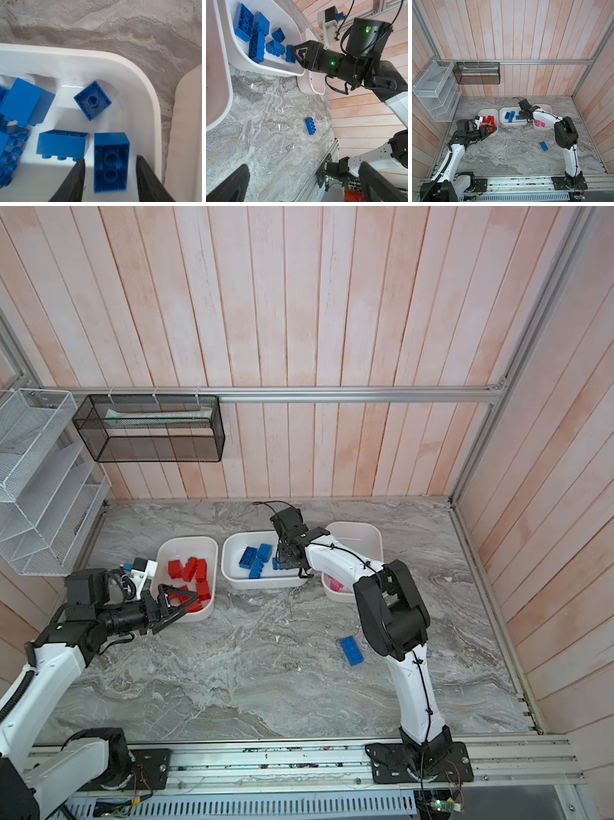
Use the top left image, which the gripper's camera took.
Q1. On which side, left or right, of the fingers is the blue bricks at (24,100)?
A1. left

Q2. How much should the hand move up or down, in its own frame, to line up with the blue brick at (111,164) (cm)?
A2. 1.3 down

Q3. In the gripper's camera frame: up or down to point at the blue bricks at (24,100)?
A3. up

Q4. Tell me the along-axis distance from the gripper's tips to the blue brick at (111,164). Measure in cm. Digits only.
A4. 0.8

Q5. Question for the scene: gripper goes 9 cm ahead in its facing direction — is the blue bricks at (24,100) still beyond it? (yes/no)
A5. No.

